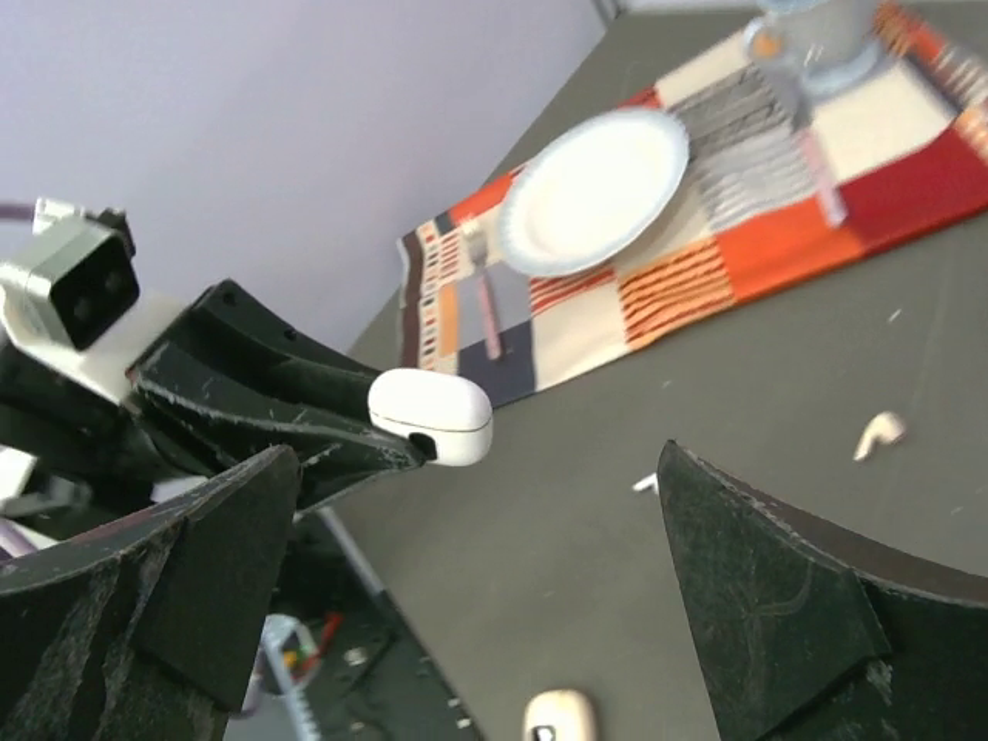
Operator: Quick one: is the white charging case at column 440, row 408 leftward of the tool tip?
Robot: yes
Operator: Where along the depth axis is the white charging case at column 440, row 408, counting from the camera? Tell me briefly.
Robot: Maybe 0.242 m.
